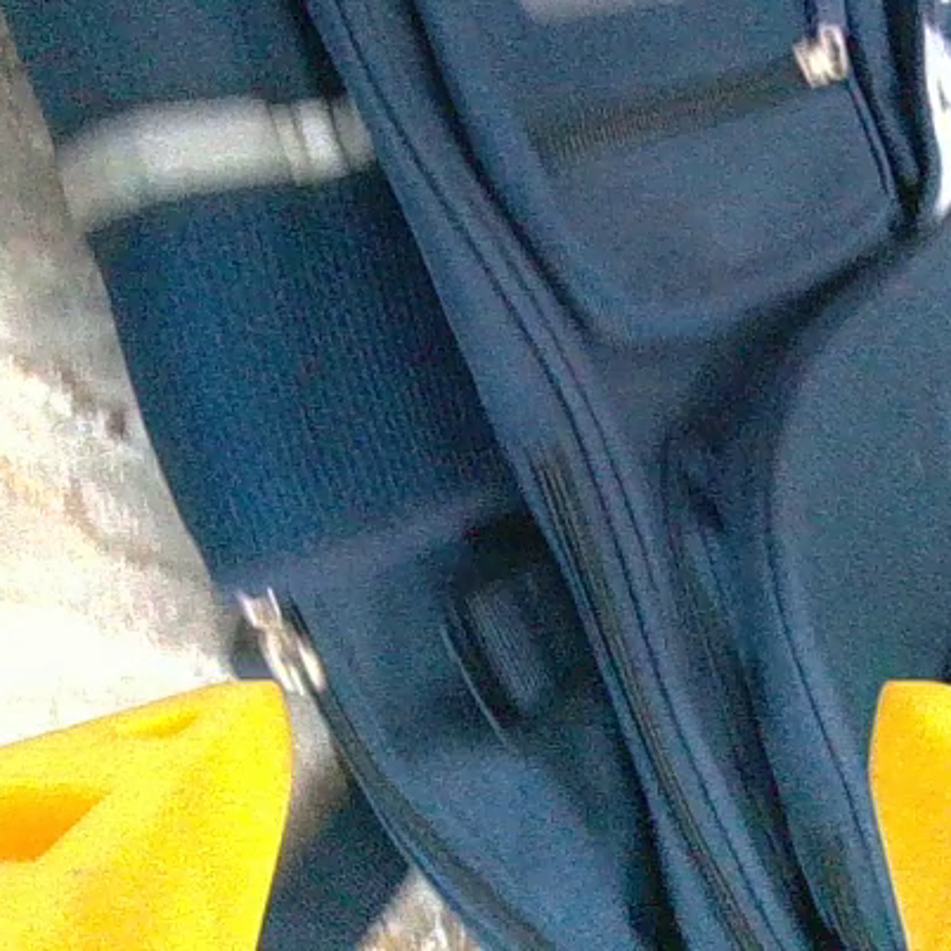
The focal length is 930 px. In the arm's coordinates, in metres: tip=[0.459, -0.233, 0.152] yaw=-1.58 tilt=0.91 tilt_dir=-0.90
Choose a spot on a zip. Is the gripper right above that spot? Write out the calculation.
Zip: at (573, 542)
Where the gripper would land: (116, 593)
Gap right in the picture ≈ 0.055 m
Gap up in the picture ≈ 0.013 m
Picture right, in the arm's axes = (cos(yaw), sin(yaw)) = (cos(-1.58), sin(-1.58)) = (-0.009, -1.000)
Picture up, in the arm's axes = (-sin(yaw), cos(yaw)) = (1.000, -0.009)
Move = gap right · picture right + gap up · picture up = 0.055 · (-0.009, -1.000) + 0.013 · (1.000, -0.009) = (0.013, -0.055) m
Target = tip + move = (0.459, -0.233) + (0.013, -0.055) = (0.472, -0.288) m
Length of the move = √(0.013² + (-0.055)²) = 0.057 m
Lined up (within 0.02 m)? 0.057 ≥ 0.02, so no
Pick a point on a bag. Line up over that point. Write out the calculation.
Bag: at (438, 455)
Where the gripper would land: (116, 593)
Gap right in the picture ≈ 0.033 m
Gap up in the picture ≈ 0.028 m
Picture right, in the arm's axes = (cos(yaw), sin(yaw)) = (cos(-1.58), sin(-1.58)) = (-0.009, -1.000)
Picture up, in the arm's axes = (-sin(yaw), cos(yaw)) = (1.000, -0.009)
Move = gap right · picture right + gap up · picture up = 0.033 · (-0.009, -1.000) + 0.028 · (1.000, -0.009) = (0.028, -0.033) m
Target = tip + move = (0.459, -0.233) + (0.028, -0.033) = (0.487, -0.266) m
Length of the move = √(0.028² + (-0.033)²) = 0.043 m
Lined up already (within 0.02 m)? 0.043 ≥ 0.02, so no
